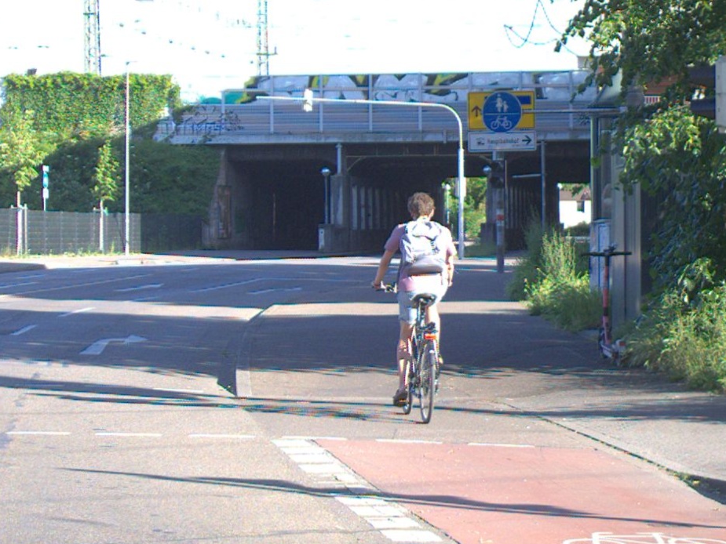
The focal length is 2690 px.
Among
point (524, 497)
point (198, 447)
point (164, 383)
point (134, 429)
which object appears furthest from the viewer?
point (164, 383)

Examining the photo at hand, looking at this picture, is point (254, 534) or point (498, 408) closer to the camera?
point (254, 534)

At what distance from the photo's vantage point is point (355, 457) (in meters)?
18.3

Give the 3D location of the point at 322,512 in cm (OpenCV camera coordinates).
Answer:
(-22, 131, 1473)

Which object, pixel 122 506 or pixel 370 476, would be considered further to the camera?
pixel 370 476

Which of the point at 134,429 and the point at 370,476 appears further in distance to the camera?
the point at 134,429

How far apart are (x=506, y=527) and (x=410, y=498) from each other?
1655 millimetres

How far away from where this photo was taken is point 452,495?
15.9m

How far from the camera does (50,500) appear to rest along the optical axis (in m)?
14.9

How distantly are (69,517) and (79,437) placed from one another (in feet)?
19.3

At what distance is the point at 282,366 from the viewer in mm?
28383

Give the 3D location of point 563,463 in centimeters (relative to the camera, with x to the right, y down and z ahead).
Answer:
(136, 129, 1824)

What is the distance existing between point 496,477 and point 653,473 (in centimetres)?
140

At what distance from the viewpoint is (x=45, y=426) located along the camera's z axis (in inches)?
802

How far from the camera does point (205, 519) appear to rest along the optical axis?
13986mm

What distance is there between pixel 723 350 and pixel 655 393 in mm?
1326

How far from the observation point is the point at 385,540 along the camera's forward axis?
1337cm

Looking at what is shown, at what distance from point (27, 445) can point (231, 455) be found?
1.58m

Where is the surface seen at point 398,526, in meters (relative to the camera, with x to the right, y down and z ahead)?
(0.18, 1.32, 14.00)

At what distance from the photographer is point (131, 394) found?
24.9 meters

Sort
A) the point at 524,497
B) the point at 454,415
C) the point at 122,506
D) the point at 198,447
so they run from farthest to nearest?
the point at 454,415 > the point at 198,447 > the point at 524,497 > the point at 122,506

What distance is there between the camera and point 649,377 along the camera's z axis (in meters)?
27.8

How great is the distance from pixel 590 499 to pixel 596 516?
3.34ft
